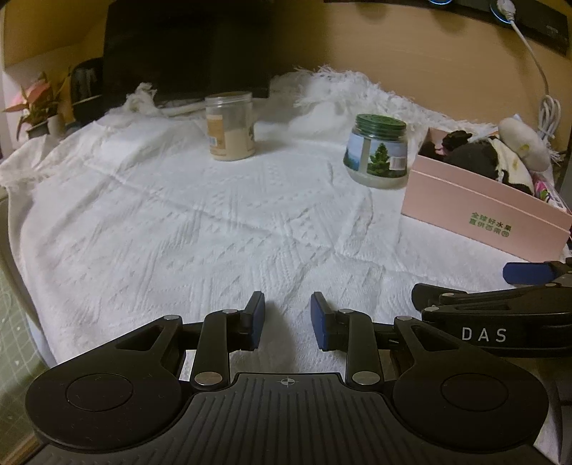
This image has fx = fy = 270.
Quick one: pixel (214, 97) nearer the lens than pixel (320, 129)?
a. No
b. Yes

b.

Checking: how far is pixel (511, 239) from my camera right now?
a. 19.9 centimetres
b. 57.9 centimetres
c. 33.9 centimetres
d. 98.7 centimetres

a.

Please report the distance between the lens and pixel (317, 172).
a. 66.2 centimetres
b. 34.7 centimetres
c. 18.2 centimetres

b.

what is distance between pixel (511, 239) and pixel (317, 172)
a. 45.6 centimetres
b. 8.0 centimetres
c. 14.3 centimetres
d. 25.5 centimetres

d.

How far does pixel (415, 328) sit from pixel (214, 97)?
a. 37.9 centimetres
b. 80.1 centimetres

a.

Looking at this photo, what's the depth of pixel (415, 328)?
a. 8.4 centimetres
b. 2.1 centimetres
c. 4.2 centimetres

a.

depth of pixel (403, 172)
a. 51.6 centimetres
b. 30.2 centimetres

b.

